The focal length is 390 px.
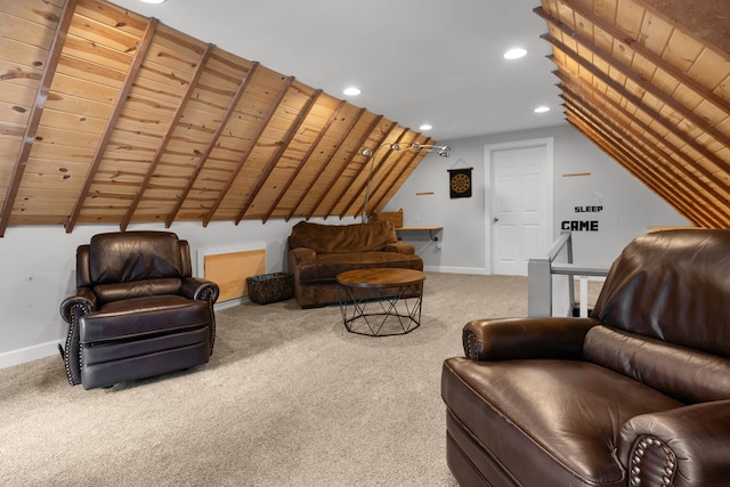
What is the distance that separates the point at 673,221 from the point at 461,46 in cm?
424

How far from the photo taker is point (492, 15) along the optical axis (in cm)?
255

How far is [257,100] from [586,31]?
2.64m

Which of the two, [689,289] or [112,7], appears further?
[112,7]

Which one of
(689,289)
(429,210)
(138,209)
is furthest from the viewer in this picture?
(429,210)

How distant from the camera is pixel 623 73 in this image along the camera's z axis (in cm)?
234

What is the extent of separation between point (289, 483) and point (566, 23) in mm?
2858

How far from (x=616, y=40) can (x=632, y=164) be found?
3316mm

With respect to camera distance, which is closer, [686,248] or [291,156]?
[686,248]

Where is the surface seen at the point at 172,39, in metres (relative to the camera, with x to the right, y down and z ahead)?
(-1.33, -1.41, 2.72)

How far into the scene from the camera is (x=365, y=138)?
5180mm

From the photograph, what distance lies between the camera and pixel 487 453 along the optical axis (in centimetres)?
128

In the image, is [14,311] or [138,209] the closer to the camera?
[14,311]

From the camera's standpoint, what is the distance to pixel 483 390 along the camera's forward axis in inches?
52.2

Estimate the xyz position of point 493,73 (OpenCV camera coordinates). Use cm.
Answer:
(117, -155, 360)

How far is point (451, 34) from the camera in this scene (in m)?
2.81

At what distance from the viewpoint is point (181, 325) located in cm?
267

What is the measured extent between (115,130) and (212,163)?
0.98 meters

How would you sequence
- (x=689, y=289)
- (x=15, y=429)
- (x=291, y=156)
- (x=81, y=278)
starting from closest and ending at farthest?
(x=689, y=289) < (x=15, y=429) < (x=81, y=278) < (x=291, y=156)

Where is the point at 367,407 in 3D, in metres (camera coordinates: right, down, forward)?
(0.02, 0.92, 2.21)

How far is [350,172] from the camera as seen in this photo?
5.74m

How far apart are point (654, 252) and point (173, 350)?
276 centimetres

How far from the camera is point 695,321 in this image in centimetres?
137
